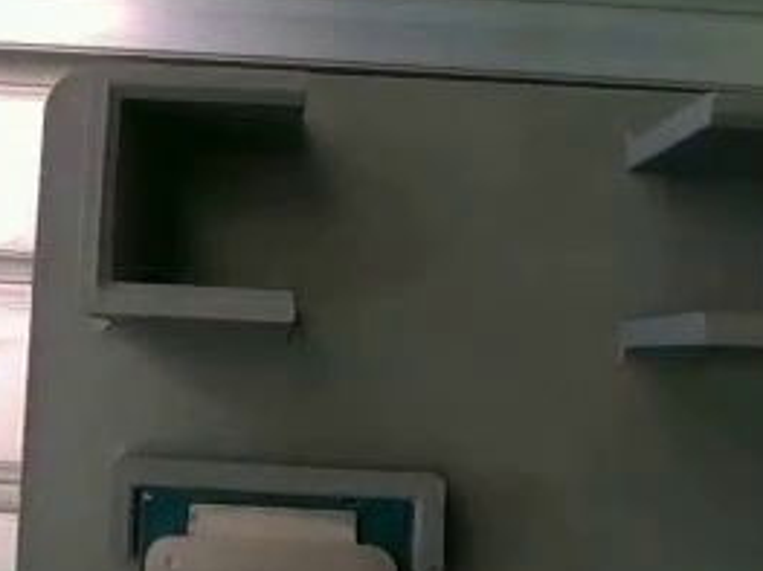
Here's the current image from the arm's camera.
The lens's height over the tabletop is 21.6 centimetres.
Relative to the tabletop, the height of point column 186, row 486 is 1.8 centimetres.
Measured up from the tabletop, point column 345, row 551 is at 2.1 centimetres.
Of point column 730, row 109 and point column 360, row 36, point column 730, row 109 is higher.
